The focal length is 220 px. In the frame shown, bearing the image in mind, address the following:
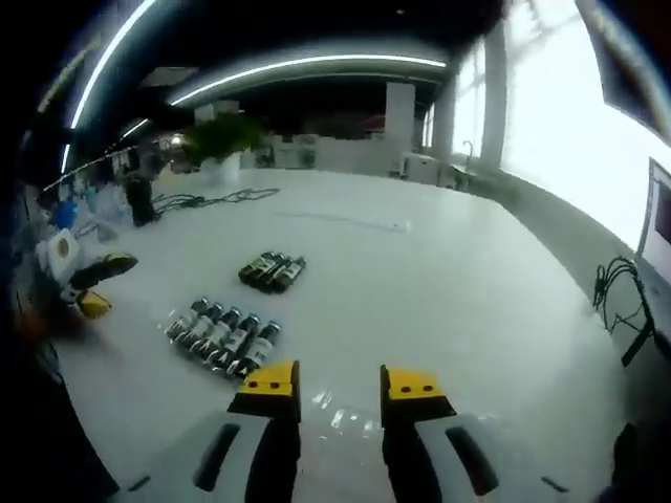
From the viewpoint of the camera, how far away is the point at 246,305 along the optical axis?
243 mm

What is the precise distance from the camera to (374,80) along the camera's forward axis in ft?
11.12

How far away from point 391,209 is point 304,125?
438.3cm

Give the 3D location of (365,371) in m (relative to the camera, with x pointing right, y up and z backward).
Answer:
(0.016, -0.102, -0.182)

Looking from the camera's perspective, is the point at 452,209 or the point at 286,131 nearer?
the point at 452,209

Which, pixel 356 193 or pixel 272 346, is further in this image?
pixel 356 193

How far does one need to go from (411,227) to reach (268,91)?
492.9 centimetres

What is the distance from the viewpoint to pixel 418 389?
0.256ft

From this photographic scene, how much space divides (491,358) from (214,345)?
282 mm

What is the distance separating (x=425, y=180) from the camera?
2.53 meters

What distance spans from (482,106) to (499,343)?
9.357ft

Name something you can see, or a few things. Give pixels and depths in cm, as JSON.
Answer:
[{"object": "loose bottles", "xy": [273, 270], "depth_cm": 28.2}, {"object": "plant", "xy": [215, 136], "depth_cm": 65.3}, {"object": "boxed bottles", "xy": [225, 335], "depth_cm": 18.0}]

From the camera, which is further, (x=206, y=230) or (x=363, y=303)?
(x=206, y=230)

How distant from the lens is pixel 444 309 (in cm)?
25.6

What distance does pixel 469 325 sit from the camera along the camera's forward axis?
0.761ft

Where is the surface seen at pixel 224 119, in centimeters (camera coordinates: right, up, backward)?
(-47.5, 53.8, -64.3)

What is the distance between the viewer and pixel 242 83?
3.10 m

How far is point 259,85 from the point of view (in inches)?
133.83
